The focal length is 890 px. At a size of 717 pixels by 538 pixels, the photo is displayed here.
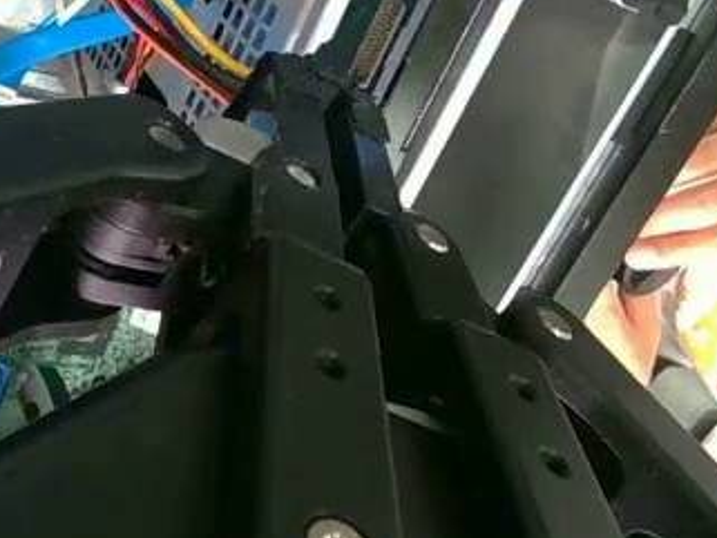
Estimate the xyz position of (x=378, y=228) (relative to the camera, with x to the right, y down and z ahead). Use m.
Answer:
(0.003, -0.006, 0.128)

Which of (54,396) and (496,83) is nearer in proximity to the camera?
(496,83)

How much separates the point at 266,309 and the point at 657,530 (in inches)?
2.06

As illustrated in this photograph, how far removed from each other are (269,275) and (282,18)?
0.404ft

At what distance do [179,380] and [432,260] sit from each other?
0.165 ft

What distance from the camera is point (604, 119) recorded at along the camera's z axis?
227 millimetres

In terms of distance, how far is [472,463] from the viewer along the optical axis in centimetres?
9.1

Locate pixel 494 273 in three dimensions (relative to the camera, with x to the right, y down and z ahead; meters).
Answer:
(0.037, 0.001, 0.253)

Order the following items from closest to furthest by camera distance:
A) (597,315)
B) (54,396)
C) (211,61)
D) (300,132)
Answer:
(300,132), (211,61), (54,396), (597,315)

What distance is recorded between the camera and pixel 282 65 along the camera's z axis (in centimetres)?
15.0

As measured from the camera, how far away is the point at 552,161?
0.242 m

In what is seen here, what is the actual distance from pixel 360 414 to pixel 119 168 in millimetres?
41

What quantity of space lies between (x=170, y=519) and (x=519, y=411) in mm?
40

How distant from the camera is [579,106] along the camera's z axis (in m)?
0.238

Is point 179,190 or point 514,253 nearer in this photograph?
point 179,190

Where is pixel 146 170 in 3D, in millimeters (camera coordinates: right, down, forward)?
(-25, -12, 102)

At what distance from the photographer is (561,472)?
90 mm

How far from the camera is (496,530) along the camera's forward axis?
8.3cm

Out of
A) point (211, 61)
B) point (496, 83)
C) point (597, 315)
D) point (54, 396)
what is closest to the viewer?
point (211, 61)

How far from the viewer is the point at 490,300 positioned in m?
0.252

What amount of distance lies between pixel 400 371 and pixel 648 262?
1.364 ft

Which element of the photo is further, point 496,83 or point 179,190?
point 496,83

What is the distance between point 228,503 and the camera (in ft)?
0.229
